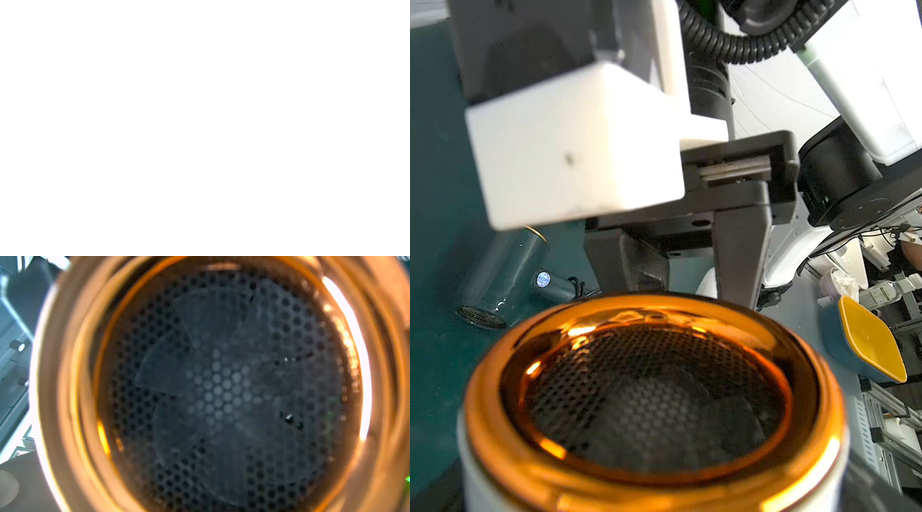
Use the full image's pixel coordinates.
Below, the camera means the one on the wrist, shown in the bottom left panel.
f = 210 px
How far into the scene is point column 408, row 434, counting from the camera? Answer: It's about 4.1 cm away.
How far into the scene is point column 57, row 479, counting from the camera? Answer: It's about 5.3 cm away.
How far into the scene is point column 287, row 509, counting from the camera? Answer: It's about 4.9 cm away.
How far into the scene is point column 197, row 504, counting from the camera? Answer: It's about 5.0 cm away.
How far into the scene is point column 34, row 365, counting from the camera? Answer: It's about 5.7 cm away.
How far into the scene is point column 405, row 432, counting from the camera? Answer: It's about 4.1 cm away.
